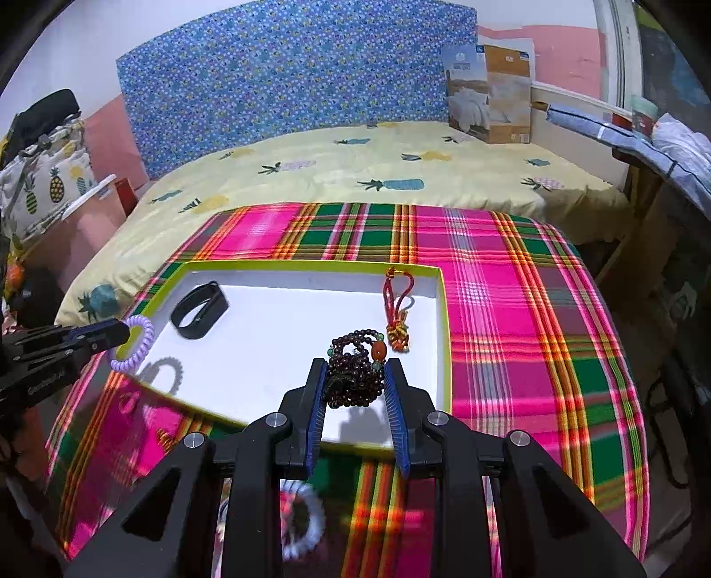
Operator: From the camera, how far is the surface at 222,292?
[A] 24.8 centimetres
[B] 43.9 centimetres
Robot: [A] 24.8 centimetres
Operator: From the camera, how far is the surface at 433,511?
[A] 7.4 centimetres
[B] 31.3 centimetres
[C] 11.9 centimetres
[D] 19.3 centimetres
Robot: [C] 11.9 centimetres
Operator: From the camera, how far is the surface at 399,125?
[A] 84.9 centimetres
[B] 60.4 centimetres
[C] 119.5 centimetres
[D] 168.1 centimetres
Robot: [C] 119.5 centimetres
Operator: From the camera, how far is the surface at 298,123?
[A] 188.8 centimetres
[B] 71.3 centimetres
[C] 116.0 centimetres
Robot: [C] 116.0 centimetres
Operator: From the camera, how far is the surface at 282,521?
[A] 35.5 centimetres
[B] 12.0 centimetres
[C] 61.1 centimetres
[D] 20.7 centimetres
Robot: [B] 12.0 centimetres
